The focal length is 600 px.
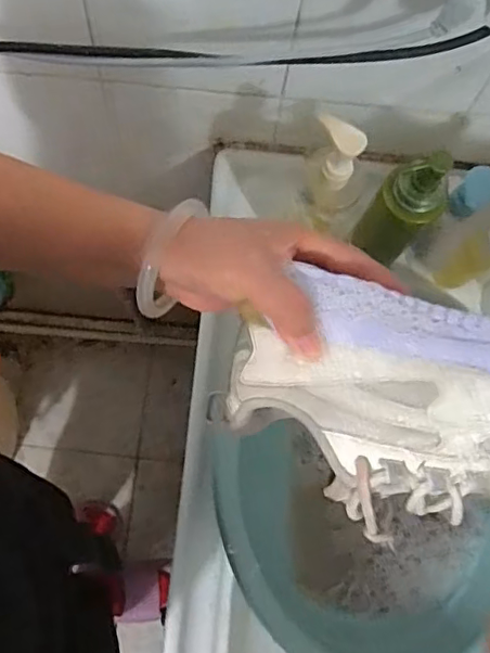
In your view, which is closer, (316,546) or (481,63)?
(481,63)

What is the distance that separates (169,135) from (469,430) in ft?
1.81

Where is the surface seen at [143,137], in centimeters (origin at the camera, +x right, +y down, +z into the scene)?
(-12.7, -23.6, 72.8)

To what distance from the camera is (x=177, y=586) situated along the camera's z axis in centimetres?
60.6

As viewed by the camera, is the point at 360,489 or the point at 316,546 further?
the point at 316,546

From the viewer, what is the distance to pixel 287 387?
323 millimetres

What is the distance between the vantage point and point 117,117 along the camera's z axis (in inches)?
27.51

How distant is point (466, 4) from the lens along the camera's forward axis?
43.5 cm

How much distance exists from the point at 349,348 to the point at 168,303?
124 mm

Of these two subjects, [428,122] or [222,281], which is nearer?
[222,281]

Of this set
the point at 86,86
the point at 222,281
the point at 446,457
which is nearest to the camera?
the point at 446,457

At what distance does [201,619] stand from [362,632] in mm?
163

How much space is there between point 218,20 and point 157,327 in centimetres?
94.9

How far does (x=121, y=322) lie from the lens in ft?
4.70

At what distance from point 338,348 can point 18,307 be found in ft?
4.09

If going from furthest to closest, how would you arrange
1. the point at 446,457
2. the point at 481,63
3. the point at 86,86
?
the point at 86,86 > the point at 481,63 > the point at 446,457

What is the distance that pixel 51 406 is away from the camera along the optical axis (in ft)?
4.59

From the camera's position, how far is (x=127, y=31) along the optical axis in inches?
22.58

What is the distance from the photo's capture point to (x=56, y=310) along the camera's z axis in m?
1.42

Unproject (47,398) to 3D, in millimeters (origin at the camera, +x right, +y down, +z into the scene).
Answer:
(-469, 167, 1401)

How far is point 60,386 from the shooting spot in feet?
4.63

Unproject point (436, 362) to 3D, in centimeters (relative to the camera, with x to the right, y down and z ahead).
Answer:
(9.3, 1.7, 30.9)

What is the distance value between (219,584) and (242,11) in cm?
55.1
